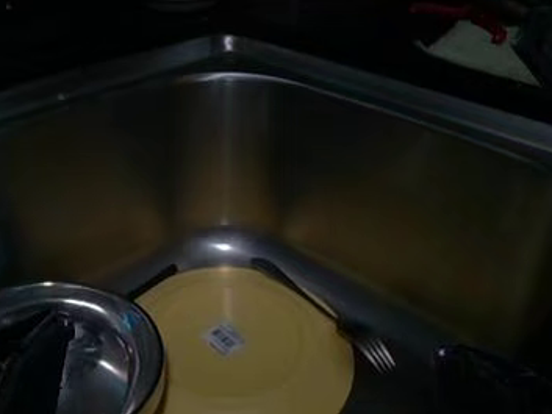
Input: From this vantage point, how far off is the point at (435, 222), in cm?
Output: That's 49.6 cm.
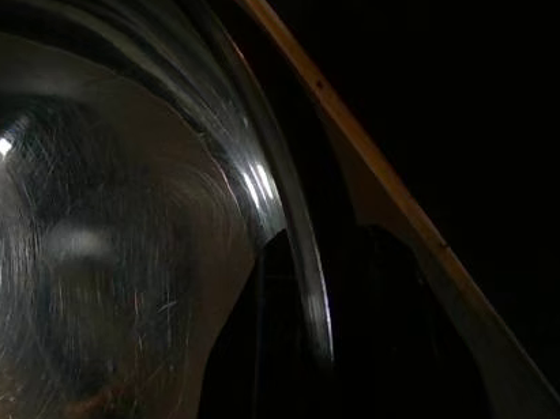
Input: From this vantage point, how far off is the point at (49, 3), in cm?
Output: That's 12.9 cm.
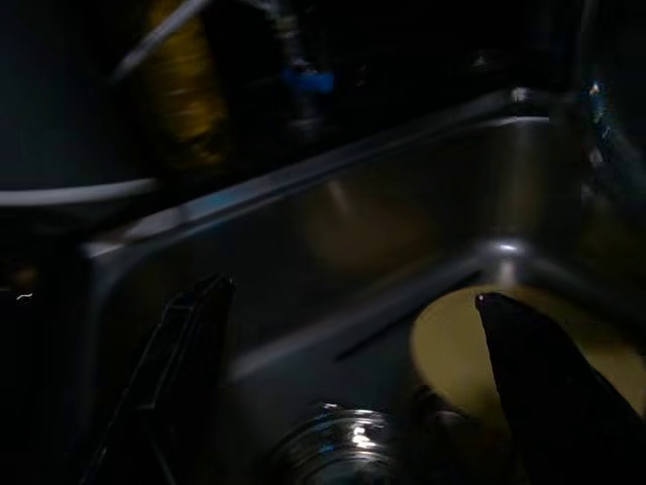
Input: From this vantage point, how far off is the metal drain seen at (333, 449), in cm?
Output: That's 35.4 cm.
